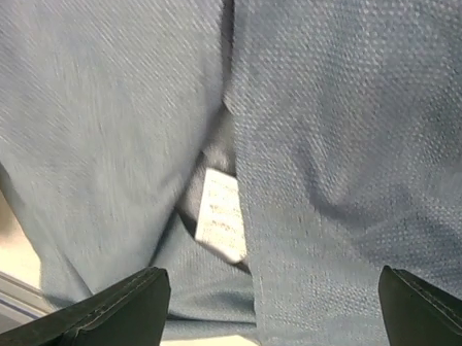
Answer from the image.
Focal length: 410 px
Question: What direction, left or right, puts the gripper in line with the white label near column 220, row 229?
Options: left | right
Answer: left

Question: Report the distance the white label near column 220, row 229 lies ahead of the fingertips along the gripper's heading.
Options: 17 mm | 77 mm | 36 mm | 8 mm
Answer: 77 mm

